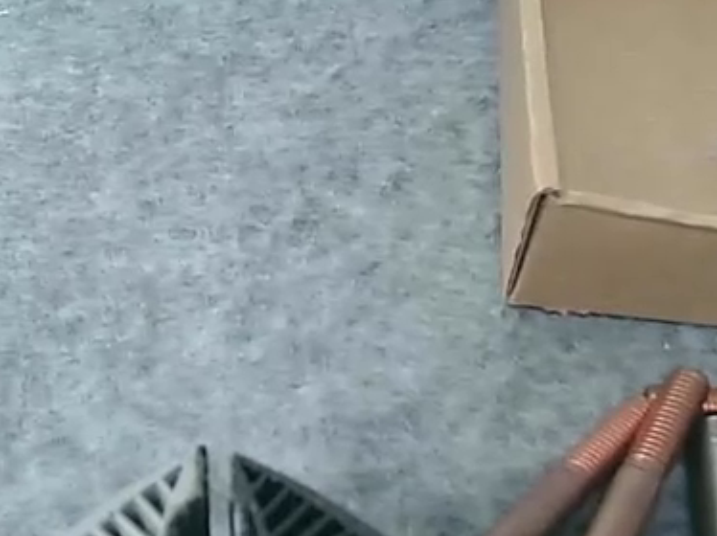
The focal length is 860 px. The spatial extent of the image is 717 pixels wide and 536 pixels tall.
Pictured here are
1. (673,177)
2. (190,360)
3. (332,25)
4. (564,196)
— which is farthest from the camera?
(332,25)

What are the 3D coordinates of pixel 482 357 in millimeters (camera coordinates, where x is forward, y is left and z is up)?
(212, -30, -22)

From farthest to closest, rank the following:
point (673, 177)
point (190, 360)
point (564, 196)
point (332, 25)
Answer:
1. point (332, 25)
2. point (673, 177)
3. point (190, 360)
4. point (564, 196)

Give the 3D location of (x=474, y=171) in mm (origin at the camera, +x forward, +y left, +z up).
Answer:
(251, -33, 27)

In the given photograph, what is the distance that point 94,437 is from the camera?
19.6cm

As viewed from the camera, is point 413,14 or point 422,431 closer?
point 422,431

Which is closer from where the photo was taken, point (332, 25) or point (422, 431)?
point (422, 431)

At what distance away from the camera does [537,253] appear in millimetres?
198

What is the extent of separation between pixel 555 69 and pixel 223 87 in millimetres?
104

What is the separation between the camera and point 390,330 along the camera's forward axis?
21.6 centimetres

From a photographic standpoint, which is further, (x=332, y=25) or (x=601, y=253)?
(x=332, y=25)

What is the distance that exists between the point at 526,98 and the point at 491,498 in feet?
0.301

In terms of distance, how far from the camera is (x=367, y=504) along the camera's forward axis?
0.188 m

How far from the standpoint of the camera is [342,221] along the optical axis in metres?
0.239

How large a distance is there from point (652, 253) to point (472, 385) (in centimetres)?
5.0

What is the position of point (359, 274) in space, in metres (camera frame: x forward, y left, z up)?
(0.227, 0.000, -0.002)

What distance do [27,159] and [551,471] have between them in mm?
173

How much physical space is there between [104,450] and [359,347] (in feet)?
0.216

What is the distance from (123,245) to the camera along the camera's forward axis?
9.18 inches

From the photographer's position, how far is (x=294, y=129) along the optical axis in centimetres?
26.3

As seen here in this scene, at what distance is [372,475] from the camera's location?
192 mm

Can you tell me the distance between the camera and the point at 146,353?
21.1 cm

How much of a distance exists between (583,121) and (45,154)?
0.160m
